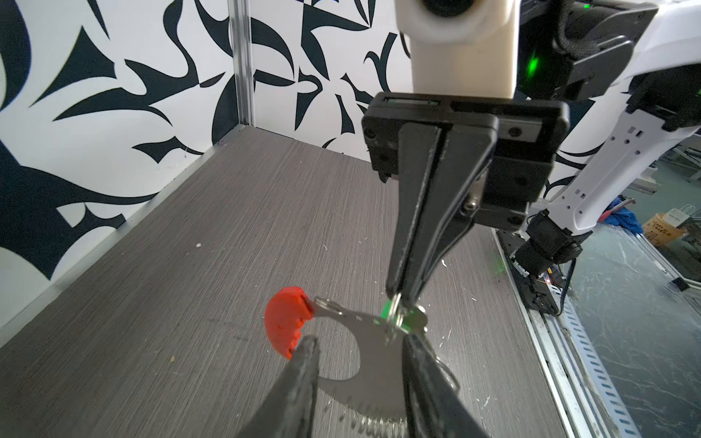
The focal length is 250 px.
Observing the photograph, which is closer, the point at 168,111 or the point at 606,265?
the point at 168,111

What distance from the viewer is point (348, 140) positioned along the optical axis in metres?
0.756

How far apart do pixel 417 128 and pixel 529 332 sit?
1.632 ft

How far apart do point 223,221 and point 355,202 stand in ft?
0.914

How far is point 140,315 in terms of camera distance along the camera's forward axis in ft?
1.053

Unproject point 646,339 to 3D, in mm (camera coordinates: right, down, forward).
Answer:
(587, 246, 496)

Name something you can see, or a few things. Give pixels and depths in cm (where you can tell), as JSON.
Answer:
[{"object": "key ring", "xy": [454, 377]}, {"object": "green key tag", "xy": [386, 311]}, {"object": "red segment", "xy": [287, 322], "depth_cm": 12.8}]

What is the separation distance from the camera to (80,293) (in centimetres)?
32.3

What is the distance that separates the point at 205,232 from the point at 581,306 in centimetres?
76.3

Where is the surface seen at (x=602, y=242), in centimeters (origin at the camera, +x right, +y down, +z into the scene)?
(71.4, 8.9, 71.1)

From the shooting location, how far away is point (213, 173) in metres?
0.538

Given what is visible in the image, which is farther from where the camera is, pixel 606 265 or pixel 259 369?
pixel 606 265

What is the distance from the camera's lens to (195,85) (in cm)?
52.1

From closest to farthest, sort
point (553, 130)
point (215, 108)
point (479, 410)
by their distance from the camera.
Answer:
point (553, 130)
point (479, 410)
point (215, 108)

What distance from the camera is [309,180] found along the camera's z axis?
1.969ft

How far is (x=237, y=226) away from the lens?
0.454 metres

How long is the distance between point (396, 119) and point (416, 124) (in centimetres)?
1.1

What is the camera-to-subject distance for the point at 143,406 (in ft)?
0.867
